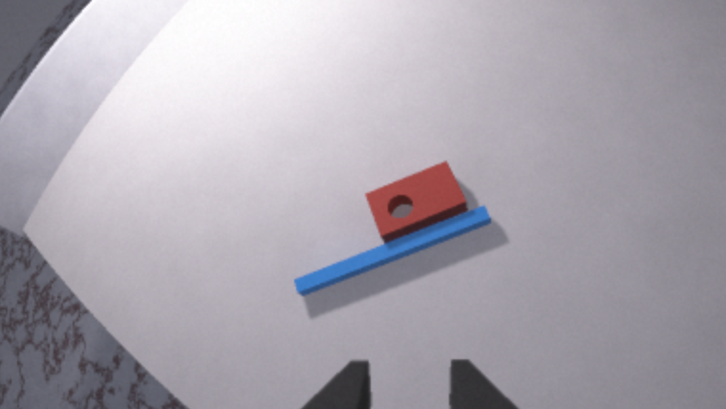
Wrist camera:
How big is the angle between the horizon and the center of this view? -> 59°
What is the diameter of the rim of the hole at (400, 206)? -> 2.5 centimeters
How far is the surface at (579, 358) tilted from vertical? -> 90°
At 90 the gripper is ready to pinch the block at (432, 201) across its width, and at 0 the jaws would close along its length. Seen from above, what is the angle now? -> 20°
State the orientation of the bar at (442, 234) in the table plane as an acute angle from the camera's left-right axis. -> 17°
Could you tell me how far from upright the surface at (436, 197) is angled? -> 90°
